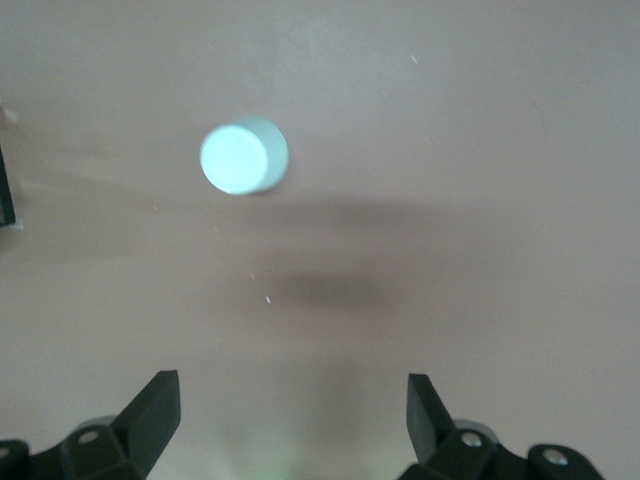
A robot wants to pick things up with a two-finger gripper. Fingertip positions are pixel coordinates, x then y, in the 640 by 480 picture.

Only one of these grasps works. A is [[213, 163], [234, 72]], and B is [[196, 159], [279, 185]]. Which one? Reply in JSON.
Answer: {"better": "B", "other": "finger_hits_object"}

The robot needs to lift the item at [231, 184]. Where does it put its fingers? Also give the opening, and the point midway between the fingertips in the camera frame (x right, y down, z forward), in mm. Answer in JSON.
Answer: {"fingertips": [[229, 112], [261, 197]], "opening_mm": 79, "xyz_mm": [-69, -76, 346]}

